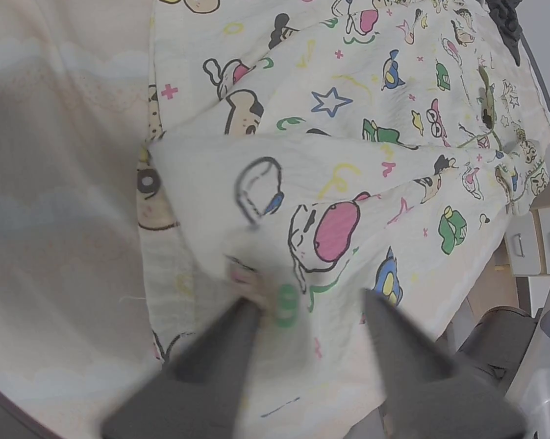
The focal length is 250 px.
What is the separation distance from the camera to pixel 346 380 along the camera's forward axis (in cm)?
15.8

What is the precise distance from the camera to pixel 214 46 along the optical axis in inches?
4.53

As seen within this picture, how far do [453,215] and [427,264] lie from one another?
67mm

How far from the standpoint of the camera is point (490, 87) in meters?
0.29

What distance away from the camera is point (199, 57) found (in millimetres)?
112

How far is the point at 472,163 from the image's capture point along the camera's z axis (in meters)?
0.20

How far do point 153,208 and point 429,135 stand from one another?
8.67 inches

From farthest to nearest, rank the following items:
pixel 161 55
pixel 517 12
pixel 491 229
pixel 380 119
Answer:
pixel 517 12 > pixel 491 229 > pixel 380 119 > pixel 161 55

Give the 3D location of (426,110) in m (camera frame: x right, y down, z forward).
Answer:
(0.138, -0.096, 0.192)

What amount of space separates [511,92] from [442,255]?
44.3 centimetres

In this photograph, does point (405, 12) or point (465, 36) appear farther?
point (465, 36)

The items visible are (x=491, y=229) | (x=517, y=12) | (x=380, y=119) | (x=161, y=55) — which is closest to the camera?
(x=161, y=55)

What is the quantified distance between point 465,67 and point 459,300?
0.33 meters

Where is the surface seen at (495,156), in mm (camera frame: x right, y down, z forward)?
(255, -62, 223)

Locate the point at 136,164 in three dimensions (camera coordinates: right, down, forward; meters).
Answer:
(-0.065, -0.023, 0.111)

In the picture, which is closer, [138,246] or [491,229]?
[138,246]

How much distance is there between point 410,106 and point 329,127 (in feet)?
0.32

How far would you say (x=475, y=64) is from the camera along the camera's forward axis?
282 mm

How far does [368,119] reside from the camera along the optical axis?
15.2cm

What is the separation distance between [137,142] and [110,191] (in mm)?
25

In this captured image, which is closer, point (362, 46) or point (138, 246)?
point (138, 246)

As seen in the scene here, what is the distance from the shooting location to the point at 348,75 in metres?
0.15

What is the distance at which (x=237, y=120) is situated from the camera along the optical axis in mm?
114
